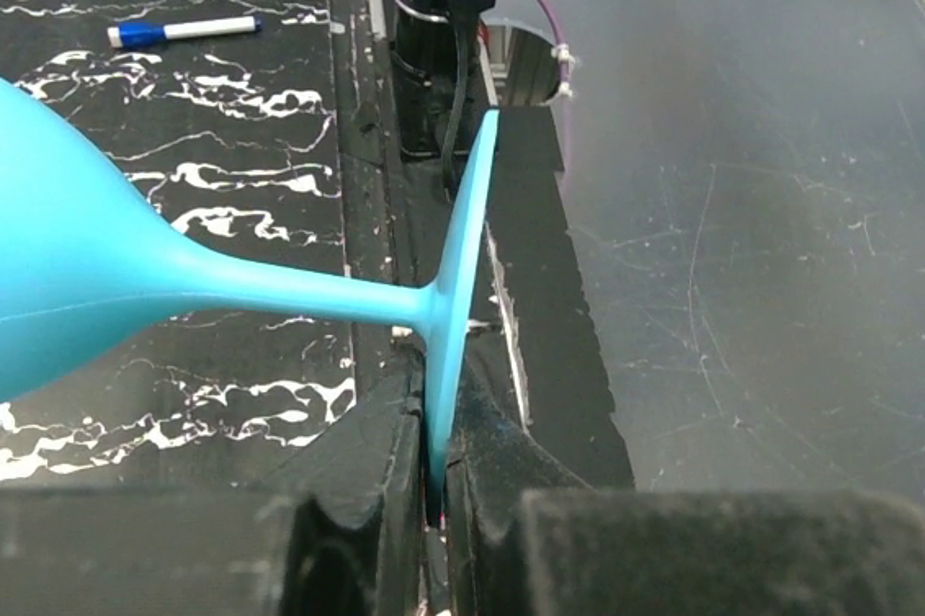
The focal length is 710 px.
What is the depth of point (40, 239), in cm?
11.5
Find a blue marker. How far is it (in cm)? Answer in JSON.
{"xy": [131, 35], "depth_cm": 52.3}
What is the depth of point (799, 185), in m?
0.52
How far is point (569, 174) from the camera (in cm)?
50.2
